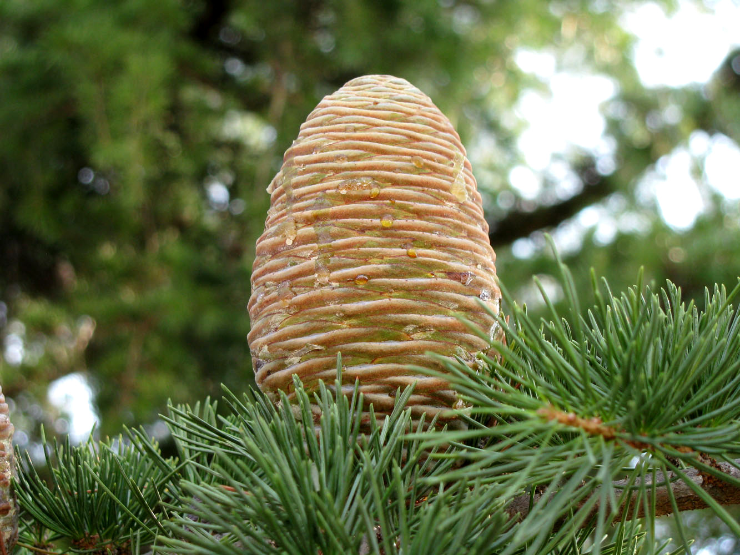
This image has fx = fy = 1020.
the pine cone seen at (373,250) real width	2 inches
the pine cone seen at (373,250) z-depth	9 inches
